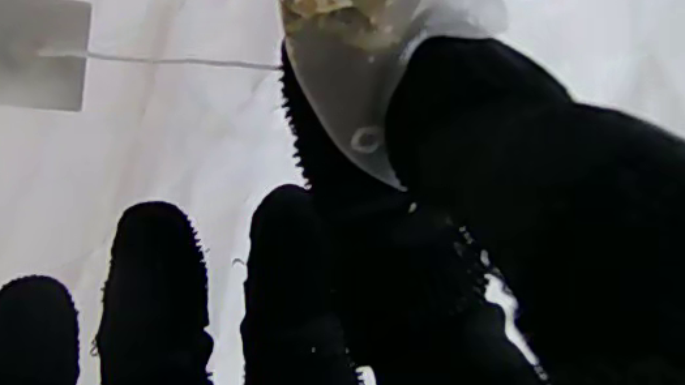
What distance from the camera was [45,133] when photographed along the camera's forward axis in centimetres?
37.0

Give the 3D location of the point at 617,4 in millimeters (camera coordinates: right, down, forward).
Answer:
(149, -103, 394)

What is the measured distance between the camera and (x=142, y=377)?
0.12m

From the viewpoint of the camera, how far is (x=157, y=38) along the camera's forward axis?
15.35 inches

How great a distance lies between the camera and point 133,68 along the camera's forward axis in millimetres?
384

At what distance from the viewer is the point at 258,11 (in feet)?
1.29

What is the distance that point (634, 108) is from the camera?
1.225 feet

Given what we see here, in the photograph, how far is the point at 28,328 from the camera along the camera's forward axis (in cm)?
11.8

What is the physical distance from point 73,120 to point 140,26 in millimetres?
66

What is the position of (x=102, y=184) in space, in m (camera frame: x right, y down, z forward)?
(-0.123, -0.004, 0.359)

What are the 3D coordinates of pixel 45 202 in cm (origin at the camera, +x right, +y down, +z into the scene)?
(-15.2, 0.5, 35.4)

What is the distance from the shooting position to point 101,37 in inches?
15.41

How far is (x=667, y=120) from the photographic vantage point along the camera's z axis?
37.2cm
